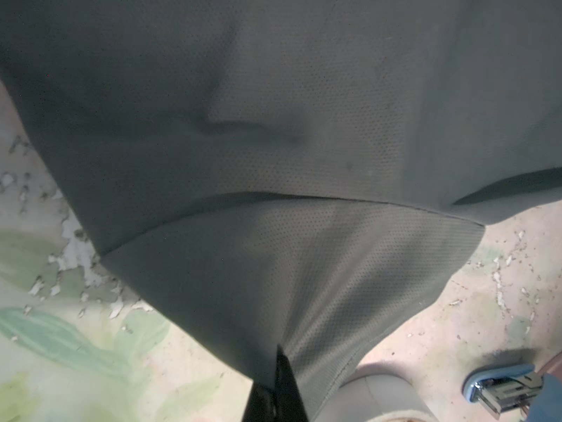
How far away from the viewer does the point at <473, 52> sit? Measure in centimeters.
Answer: 11.4 centimeters
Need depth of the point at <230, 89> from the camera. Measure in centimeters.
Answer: 9.4 centimeters
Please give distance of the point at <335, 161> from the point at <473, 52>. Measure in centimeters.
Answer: 7.7 centimeters
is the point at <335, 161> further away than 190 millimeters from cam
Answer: no
